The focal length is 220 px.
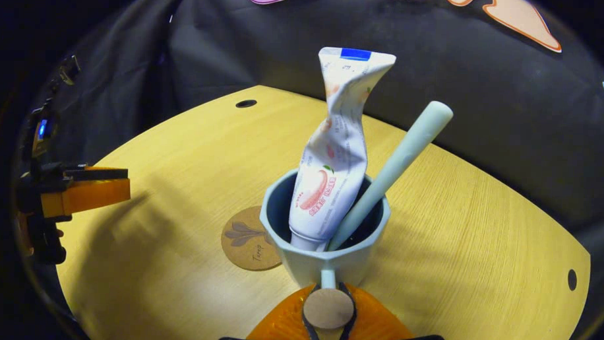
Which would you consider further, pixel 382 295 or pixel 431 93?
pixel 431 93

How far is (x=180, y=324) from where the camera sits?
0.131 metres

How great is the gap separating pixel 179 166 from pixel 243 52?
0.456 metres

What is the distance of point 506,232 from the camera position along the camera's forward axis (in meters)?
0.172

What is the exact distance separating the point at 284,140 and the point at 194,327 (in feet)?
1.131

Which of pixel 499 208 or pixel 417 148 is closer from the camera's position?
pixel 417 148

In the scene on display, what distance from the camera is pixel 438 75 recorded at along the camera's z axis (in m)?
0.291

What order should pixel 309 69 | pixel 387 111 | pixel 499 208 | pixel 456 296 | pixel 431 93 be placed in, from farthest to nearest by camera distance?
1. pixel 309 69
2. pixel 387 111
3. pixel 431 93
4. pixel 499 208
5. pixel 456 296

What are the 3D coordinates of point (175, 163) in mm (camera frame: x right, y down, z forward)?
(-247, -24, 358)

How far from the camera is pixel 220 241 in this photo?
21.7cm

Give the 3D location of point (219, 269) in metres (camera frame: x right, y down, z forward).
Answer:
(-0.092, 0.113, 0.189)

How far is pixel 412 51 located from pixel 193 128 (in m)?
0.512

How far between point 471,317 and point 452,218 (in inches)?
5.60

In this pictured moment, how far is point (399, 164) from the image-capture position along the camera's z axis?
103 millimetres

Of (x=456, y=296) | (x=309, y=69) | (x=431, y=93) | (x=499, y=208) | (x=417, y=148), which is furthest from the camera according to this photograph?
(x=309, y=69)

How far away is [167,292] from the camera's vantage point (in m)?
0.161

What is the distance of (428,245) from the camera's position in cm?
18.3

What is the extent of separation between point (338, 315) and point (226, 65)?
2.590ft

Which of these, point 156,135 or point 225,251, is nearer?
point 225,251

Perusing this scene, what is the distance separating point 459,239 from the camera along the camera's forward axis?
0.181 meters

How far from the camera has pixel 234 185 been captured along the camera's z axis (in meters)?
0.293

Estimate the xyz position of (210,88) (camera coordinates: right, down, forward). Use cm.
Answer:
(-36.3, -37.1, 71.8)

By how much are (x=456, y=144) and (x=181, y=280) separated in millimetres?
507
